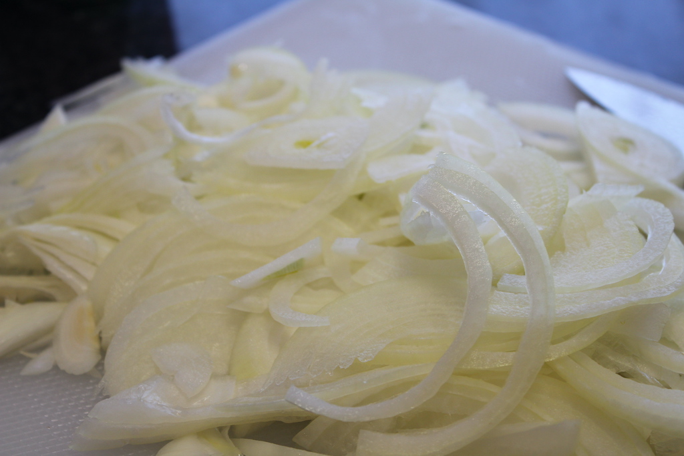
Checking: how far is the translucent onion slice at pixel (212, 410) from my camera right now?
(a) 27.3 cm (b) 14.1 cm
(b)
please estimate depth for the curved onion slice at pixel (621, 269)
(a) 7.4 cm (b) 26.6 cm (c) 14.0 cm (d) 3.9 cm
(c)
